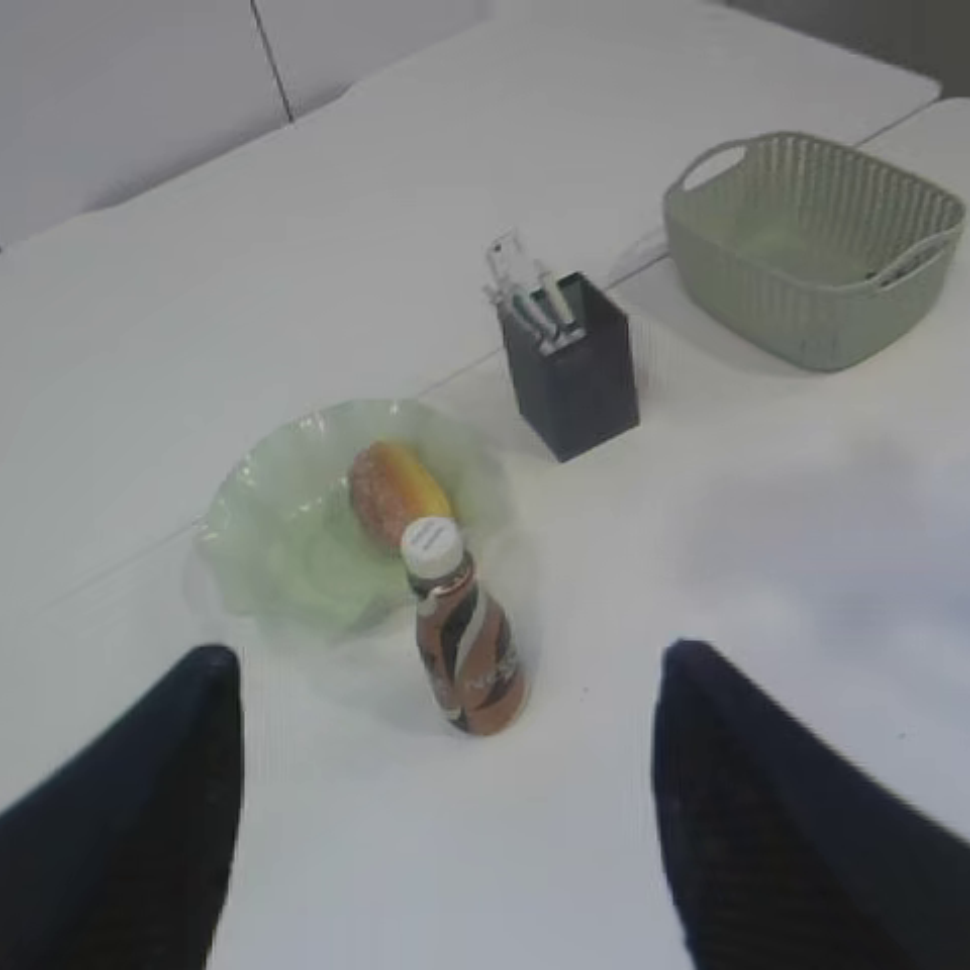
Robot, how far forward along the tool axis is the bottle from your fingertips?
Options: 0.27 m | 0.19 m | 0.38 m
0.38 m
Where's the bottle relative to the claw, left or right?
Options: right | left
right
